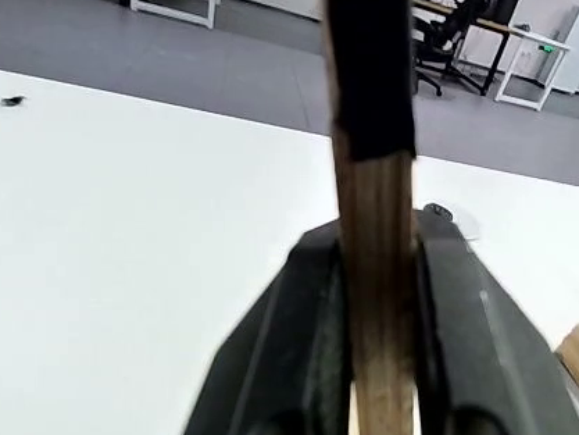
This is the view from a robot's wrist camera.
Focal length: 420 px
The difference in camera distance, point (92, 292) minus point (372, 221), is 0.177 m.
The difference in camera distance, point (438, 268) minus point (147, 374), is -0.144 m.
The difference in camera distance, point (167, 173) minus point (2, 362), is 0.161 m.
